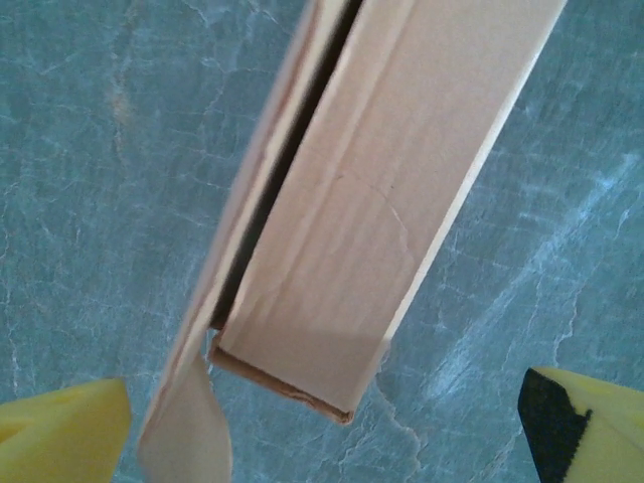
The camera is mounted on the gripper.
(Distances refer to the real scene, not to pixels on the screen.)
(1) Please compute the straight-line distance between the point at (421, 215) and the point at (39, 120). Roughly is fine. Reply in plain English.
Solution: A string stretched from the point at (421, 215) to the point at (39, 120) would measure 22 centimeters.
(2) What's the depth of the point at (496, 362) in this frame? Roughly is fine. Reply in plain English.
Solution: The camera is separated from the point at (496, 362) by 20 centimeters.
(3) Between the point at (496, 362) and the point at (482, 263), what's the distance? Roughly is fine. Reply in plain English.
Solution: The direct distance between the point at (496, 362) and the point at (482, 263) works out to 5 centimeters.
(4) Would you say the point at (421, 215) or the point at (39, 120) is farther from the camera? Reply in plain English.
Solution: As for the point at (421, 215) and the point at (39, 120), the farther away is the point at (39, 120).
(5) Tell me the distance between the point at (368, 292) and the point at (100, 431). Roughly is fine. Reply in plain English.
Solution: The distance from the point at (368, 292) to the point at (100, 431) is 6 centimeters.
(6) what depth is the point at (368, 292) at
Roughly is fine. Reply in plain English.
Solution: The point at (368, 292) is at a depth of 9 centimeters.
